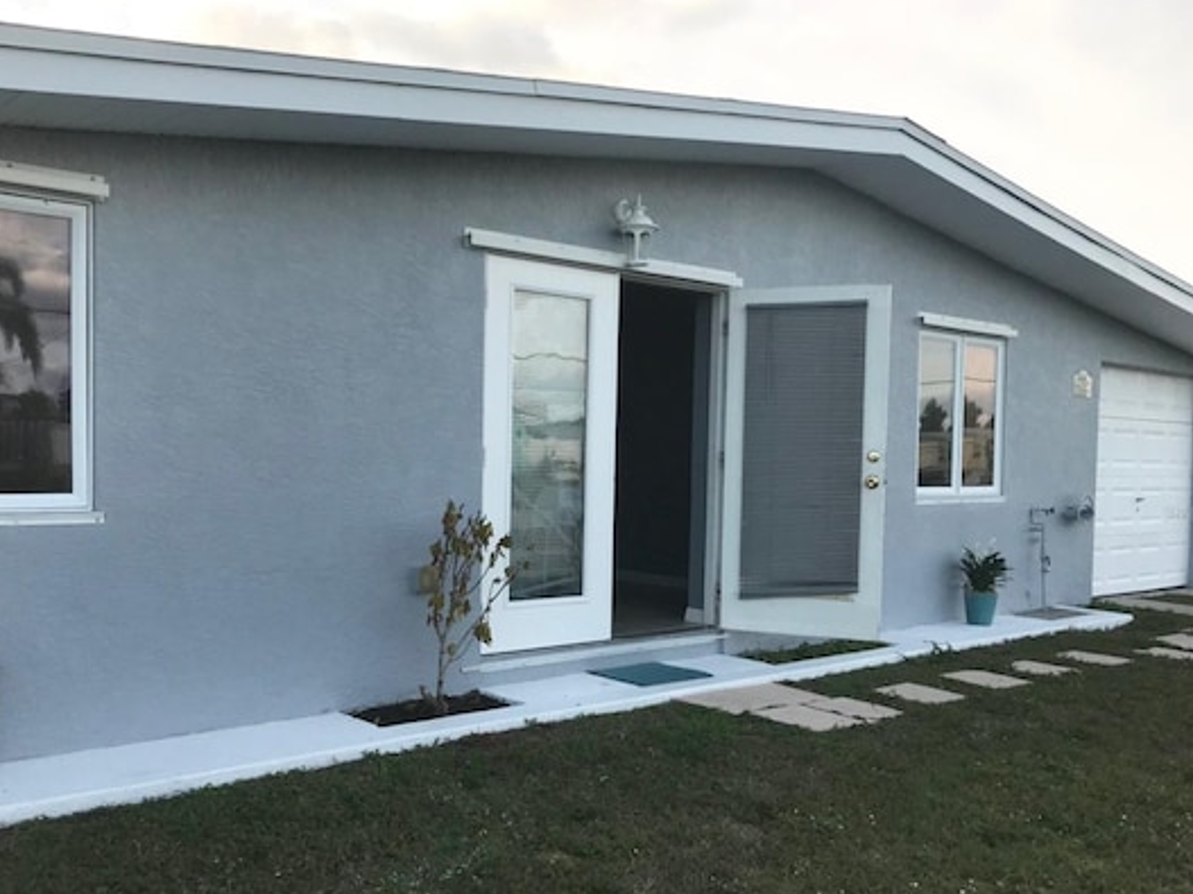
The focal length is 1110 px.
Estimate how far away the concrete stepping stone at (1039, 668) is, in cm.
673.4
